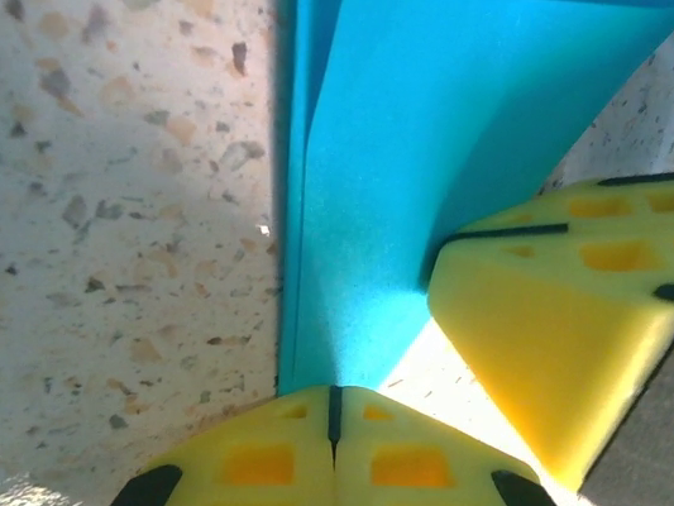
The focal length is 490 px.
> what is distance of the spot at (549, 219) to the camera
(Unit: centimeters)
Approximately 8.9 centimeters
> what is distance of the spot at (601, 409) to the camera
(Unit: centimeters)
Approximately 6.9 centimeters
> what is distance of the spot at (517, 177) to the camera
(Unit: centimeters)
Approximately 9.6 centimeters
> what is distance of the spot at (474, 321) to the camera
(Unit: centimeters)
Approximately 8.5 centimeters
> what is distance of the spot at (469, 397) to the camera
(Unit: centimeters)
Approximately 12.8 centimeters
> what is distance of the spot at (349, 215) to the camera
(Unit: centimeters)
Approximately 7.6 centimeters
